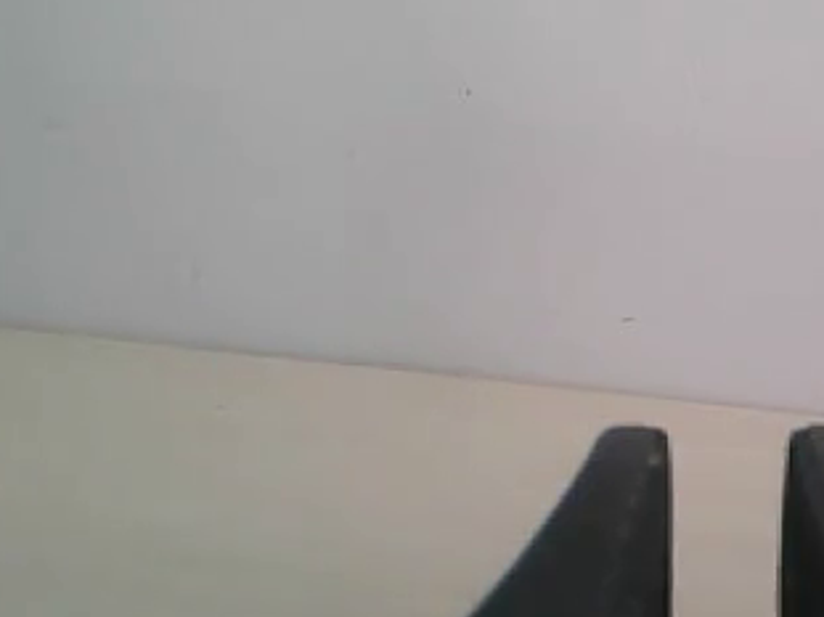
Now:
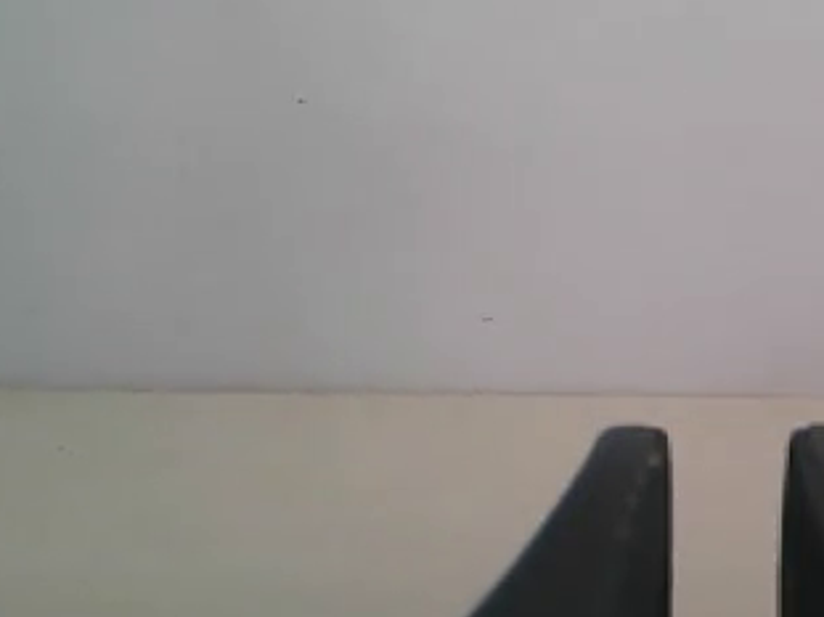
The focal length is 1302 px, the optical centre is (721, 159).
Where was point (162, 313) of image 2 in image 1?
[323, 285]
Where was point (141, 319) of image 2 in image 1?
[303, 289]
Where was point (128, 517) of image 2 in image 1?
[280, 479]
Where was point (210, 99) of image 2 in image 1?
[385, 83]
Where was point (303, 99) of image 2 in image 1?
[472, 90]
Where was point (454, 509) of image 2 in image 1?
hidden
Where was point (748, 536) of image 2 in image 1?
out of view
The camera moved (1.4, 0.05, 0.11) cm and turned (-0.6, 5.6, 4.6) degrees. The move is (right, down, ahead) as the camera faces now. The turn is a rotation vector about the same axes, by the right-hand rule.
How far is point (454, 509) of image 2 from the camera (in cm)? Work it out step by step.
Match in image 1: hidden, so can't triangulate
Depth ≈ 60.6 cm
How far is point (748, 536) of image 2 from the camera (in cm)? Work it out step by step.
Match in image 1: out of view, so can't triangulate
Depth ≈ 58.9 cm
